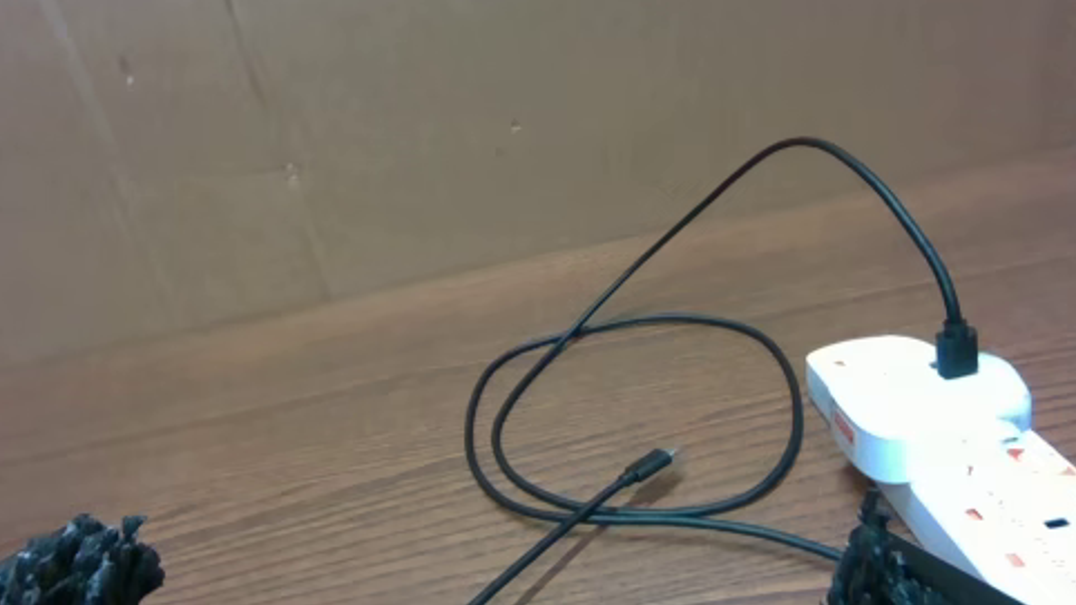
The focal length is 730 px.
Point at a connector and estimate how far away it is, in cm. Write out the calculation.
Location: (958, 333)
Opposite edges: (956, 320), (956, 376)
Size in the image = 376 - 320 = 56 px
Actual size ~ 2.3 cm
Depth = focal length * actual size / size in the image = 730 * 2.3 / 56 = 30.0 cm
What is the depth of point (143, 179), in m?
0.611
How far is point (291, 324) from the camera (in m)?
0.626
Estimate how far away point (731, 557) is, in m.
0.308
